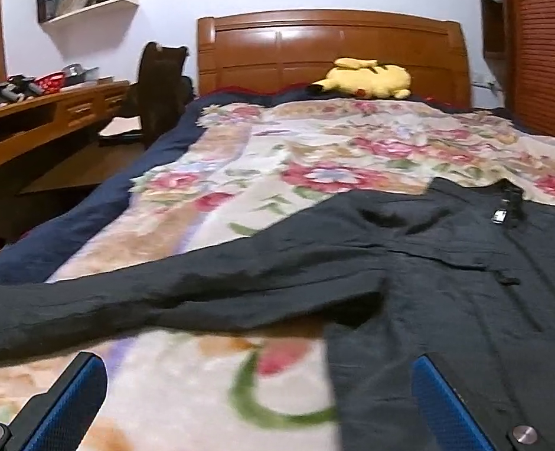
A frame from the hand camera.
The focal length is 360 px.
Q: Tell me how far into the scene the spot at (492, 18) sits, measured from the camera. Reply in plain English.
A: The depth is 149.4 centimeters.
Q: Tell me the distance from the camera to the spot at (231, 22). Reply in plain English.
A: The camera is 157.4 centimeters from the spot at (231, 22).
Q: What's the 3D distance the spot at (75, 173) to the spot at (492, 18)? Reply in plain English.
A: I get 205.9 centimeters.
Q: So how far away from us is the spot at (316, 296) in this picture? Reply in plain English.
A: Depth: 27.7 centimeters.
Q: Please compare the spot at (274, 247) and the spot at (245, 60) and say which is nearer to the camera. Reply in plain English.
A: The spot at (274, 247) is closer to the camera.
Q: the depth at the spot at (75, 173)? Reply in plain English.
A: It's roughly 105.1 centimeters from the lens.
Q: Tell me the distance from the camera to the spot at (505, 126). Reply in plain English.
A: Looks like 119.1 centimeters.
